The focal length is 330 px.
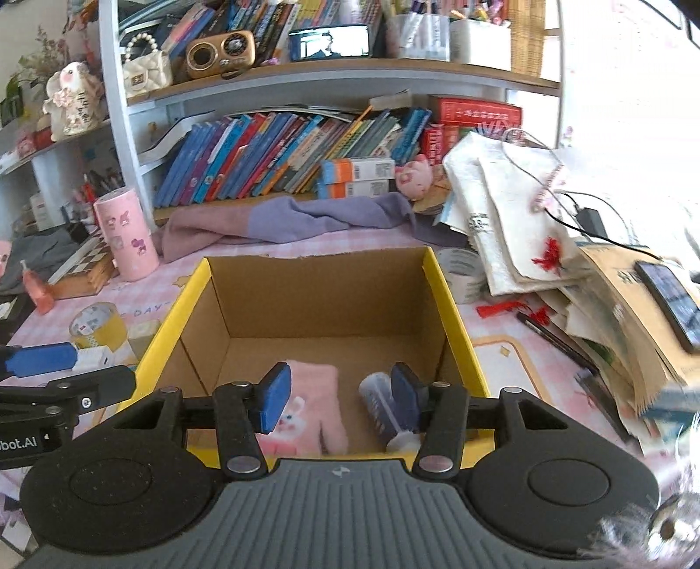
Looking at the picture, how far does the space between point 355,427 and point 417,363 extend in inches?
4.11

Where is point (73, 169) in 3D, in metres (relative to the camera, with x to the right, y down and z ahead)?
(-0.864, -0.397, 0.741)

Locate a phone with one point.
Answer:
(672, 298)

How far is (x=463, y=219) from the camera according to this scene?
17.89 inches

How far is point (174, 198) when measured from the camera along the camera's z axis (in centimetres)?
69.4

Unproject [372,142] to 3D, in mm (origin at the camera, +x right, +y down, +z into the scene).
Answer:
(69, -315, 636)

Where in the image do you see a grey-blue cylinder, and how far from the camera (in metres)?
(381, 409), 0.268 metres

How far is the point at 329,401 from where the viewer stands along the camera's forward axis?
0.969 feet

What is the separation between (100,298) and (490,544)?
25.18 inches

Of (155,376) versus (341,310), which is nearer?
(155,376)

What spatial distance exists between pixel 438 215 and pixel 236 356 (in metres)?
0.43

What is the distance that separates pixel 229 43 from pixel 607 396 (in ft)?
2.63

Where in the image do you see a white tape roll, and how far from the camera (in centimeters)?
[462,274], 44.4 centimeters

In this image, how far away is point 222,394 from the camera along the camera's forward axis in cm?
8.6

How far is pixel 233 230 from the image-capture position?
577 millimetres

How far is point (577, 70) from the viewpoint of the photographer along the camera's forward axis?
41.9cm

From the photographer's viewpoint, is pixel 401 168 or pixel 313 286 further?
pixel 401 168

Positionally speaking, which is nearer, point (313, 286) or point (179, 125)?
point (313, 286)

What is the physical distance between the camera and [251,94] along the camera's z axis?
0.70m

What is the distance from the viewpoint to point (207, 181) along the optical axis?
26.61 inches
